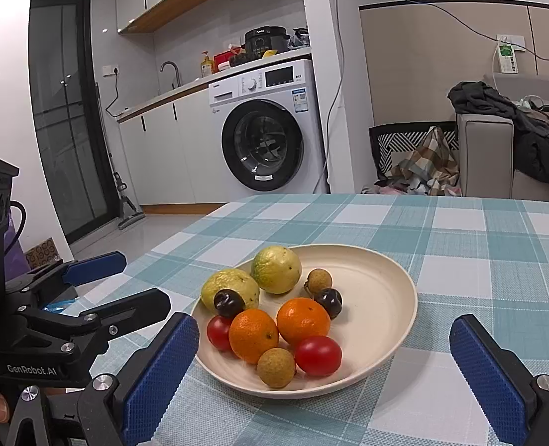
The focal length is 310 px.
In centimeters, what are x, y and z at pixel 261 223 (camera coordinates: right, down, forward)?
(-2.3, 0.1, 54.9)

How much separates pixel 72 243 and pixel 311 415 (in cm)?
276.9

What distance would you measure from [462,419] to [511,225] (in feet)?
1.055

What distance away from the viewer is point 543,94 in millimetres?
1327

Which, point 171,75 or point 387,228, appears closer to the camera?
point 387,228

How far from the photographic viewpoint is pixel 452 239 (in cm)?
34.0

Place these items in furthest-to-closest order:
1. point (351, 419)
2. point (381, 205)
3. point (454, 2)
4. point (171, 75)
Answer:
point (171, 75), point (454, 2), point (381, 205), point (351, 419)

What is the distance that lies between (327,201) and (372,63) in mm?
2058

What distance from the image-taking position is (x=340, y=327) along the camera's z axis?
0.243 meters

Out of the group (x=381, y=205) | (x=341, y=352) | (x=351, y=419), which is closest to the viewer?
(x=351, y=419)

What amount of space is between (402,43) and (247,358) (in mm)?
2469

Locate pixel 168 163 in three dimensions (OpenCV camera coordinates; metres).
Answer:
(-0.891, -0.494, 2.414)

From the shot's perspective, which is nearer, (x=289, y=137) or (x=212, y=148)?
(x=289, y=137)

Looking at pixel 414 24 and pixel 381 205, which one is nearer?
pixel 381 205

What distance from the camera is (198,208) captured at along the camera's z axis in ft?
8.085

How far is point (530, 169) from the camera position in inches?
38.63

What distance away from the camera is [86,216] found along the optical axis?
2.385 metres

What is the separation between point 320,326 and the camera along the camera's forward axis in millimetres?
218

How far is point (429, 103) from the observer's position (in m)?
2.017

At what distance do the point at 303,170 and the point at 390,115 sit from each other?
37.97 inches

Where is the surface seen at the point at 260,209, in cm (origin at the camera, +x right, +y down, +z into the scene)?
(-3.0, -2.9, 63.9)

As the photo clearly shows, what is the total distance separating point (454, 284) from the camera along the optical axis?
0.256 metres

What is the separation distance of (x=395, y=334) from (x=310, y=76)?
176.9 centimetres
